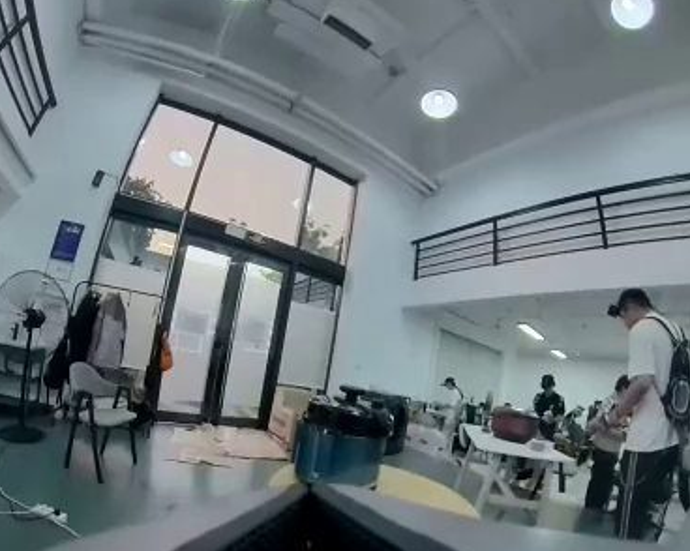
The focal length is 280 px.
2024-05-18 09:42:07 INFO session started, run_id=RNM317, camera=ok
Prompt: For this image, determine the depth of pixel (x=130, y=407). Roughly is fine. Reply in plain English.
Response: Somewhere near 6 ft.

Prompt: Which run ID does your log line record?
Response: The run ID in the log line is RNM317.

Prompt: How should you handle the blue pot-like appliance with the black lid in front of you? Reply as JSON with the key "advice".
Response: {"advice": "Check that it is cool and unplugged, then grip it firmly by the body and keep it upright so the lid stays in place."}

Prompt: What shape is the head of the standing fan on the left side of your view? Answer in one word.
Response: Round

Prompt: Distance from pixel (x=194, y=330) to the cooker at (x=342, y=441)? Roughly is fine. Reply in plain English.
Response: My estimate is 11 ft.

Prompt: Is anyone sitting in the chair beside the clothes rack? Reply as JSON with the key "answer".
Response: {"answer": "no"}

